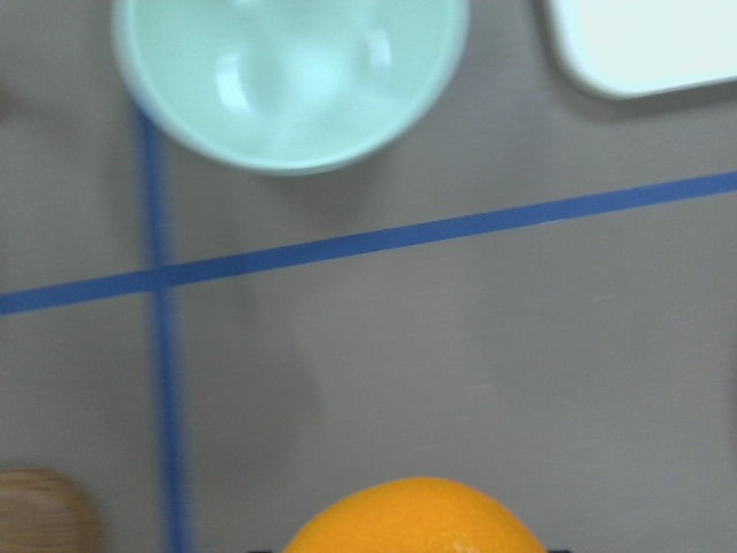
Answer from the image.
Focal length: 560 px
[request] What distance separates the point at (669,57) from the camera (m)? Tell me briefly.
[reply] 0.294 m.
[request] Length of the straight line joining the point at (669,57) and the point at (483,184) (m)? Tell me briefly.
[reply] I get 0.121 m.
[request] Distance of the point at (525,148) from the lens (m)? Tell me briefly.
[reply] 0.287 m.
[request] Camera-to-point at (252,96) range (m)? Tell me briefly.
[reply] About 0.268 m from the camera.
